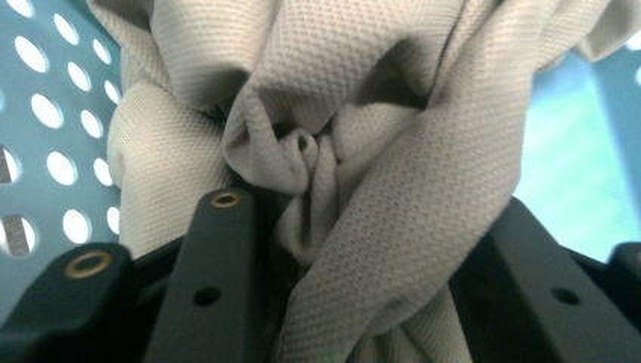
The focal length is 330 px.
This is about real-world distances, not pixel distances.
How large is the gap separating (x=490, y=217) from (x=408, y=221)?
1.7cm

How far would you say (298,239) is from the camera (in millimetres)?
82

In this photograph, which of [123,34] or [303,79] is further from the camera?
[123,34]

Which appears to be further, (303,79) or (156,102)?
(156,102)

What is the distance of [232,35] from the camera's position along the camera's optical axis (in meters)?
0.074

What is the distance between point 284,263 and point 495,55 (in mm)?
67

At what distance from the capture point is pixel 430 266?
64 millimetres

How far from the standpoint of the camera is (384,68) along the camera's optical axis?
0.078 metres

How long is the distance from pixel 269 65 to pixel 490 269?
0.062 m

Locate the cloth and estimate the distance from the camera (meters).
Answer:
(340, 142), 0.083 meters

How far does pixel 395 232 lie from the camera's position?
2.57 inches

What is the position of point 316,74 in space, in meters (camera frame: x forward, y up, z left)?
(0.069, 0.022, 0.001)

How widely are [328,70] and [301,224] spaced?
3.8cm

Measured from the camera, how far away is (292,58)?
67mm

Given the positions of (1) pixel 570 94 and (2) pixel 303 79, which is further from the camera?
(1) pixel 570 94

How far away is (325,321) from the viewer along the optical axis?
68mm

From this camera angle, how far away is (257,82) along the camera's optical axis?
0.070 metres

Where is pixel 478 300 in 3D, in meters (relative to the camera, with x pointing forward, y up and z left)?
(0.071, -0.026, -0.034)
